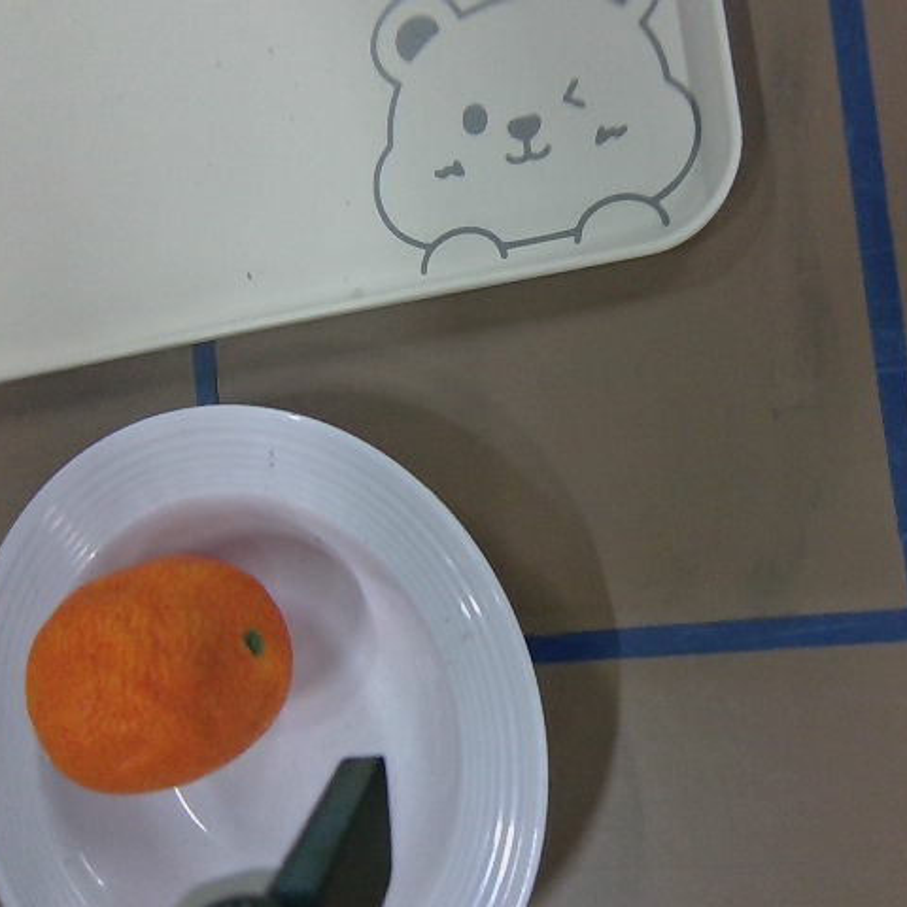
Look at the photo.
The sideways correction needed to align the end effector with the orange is 137 mm left.
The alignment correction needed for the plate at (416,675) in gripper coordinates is 68 mm left and 30 mm down.
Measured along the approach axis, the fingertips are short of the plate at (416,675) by 127 mm.
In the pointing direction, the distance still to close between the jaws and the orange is 95 mm.
